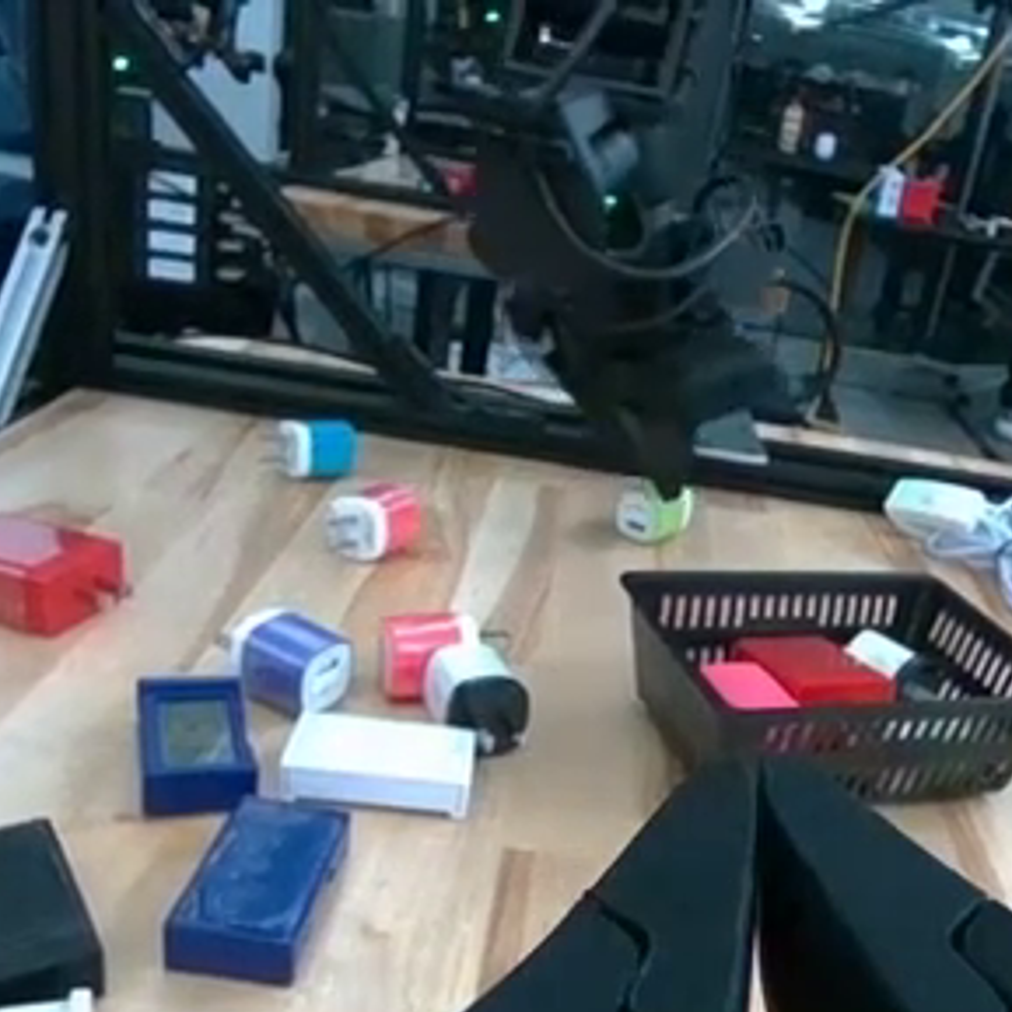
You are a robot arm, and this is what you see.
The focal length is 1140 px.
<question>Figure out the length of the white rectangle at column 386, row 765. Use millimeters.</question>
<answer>about 60 millimetres</answer>
